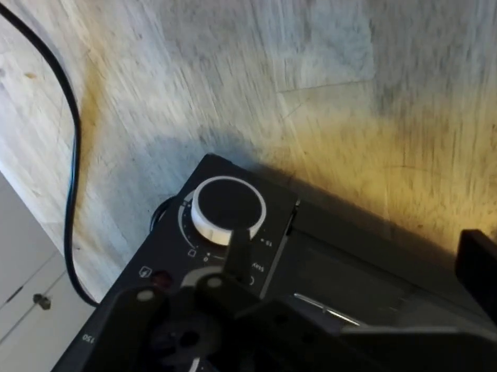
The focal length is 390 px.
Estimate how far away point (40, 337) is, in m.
1.382
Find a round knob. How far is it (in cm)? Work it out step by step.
Position in the image: (227, 201)
Edges: (193, 194), (260, 227)
Span in pixels = sqrt((260 - 193)**2 + (227 - 194)**2) = 75 px
Real span ~ 4.3 cm
Depth = focal length * real span / span in pixels = 390 * 4.3 / 75 = 22.4 cm
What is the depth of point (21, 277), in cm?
137.8
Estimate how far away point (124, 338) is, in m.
0.091
